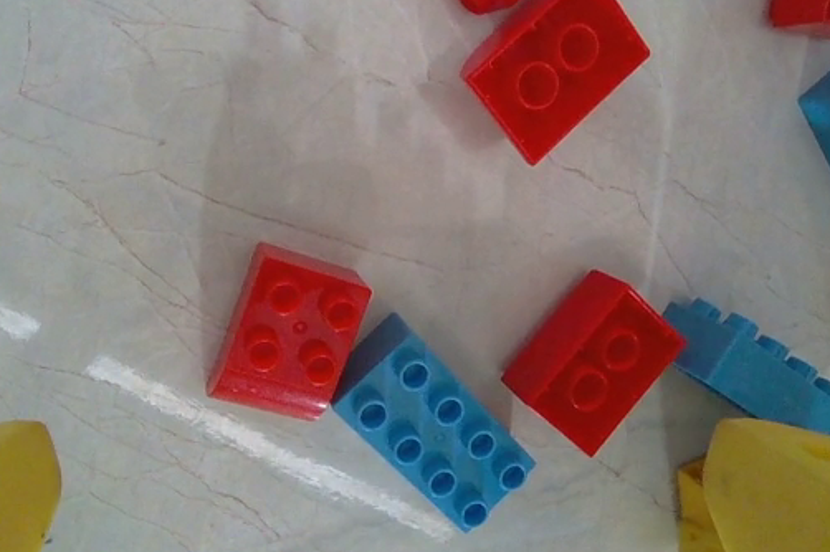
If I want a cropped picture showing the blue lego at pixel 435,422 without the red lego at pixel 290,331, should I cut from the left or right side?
left

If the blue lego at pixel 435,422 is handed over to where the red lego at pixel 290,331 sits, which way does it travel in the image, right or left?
left

